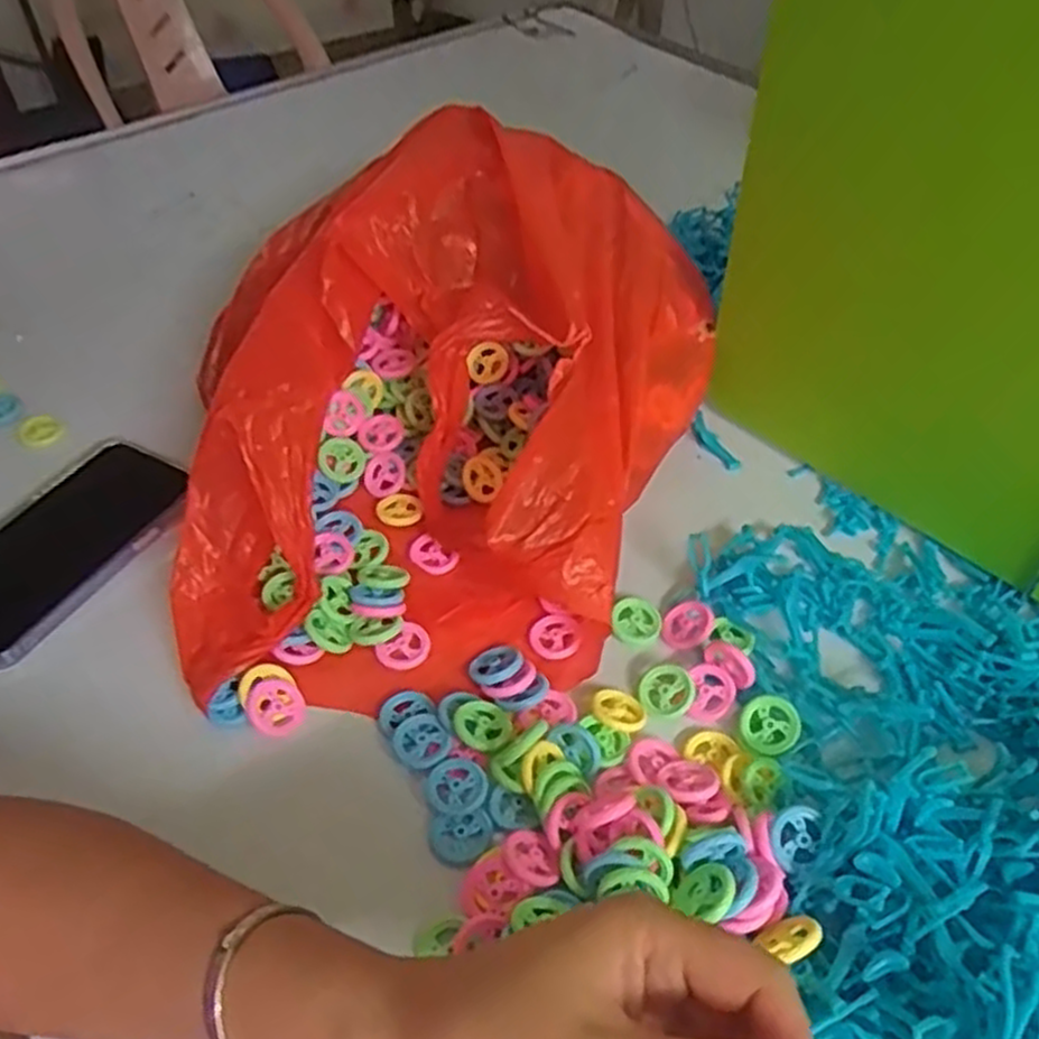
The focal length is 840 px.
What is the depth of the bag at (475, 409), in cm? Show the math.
Endpoints: (440, 107), (440, 695)
Actual size ≈ 34.5 cm
Size in the image = 695 - 107 = 588 px
Distance = focal length × actual size / size in the image = 840 × 34.5 / 588 = 49.3 cm
